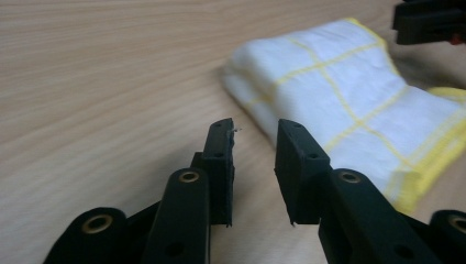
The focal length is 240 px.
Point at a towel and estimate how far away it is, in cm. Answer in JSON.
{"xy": [314, 76], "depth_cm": 14.9}
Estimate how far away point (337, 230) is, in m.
0.065
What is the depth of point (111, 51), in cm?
15.2
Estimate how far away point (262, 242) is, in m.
0.110
